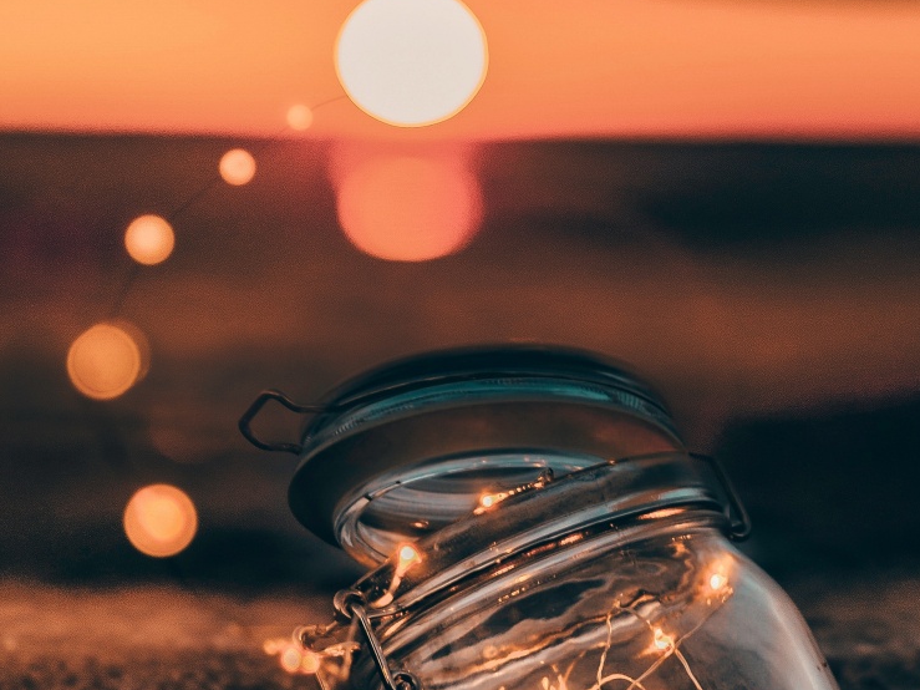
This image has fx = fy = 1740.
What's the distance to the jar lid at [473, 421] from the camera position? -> 37.4 cm
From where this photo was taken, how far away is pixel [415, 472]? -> 37.1 cm
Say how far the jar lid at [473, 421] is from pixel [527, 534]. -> 3.7 cm
